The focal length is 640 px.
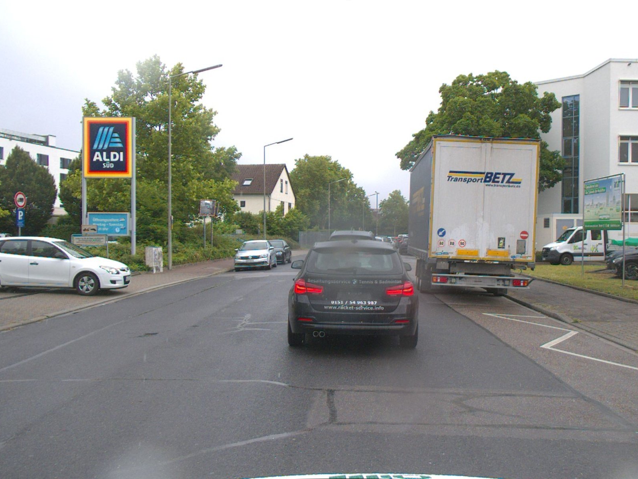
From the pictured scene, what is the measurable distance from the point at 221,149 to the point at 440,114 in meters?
17.3

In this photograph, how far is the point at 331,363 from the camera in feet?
25.6

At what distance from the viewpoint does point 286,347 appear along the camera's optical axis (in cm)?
867

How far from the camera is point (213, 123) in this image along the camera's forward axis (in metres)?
39.4

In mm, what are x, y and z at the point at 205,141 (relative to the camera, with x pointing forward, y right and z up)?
(39860, -6936, 5746)

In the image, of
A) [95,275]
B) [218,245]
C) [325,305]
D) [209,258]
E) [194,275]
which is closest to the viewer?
[325,305]

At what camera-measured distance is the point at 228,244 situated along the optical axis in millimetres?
50422

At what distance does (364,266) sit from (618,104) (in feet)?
132

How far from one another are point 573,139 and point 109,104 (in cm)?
3759

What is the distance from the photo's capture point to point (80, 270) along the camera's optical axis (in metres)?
17.8

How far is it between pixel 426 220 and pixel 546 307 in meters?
3.32

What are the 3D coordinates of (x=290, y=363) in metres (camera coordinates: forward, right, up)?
(7.71, -0.34, -1.41)

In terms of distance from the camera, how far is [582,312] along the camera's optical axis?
1326cm

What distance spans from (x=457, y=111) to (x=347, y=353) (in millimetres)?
40695

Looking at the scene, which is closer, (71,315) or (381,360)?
(381,360)

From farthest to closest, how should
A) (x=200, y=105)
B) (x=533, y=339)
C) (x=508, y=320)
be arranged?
(x=200, y=105), (x=508, y=320), (x=533, y=339)

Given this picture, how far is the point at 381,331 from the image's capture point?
25.9 feet

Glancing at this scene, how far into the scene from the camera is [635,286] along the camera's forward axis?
1847cm

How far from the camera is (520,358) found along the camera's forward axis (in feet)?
27.3

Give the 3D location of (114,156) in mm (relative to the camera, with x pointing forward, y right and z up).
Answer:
(27785, -8699, 3374)

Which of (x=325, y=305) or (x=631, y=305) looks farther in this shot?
(x=631, y=305)

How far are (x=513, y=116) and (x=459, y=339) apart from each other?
1617 inches

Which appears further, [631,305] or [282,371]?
[631,305]
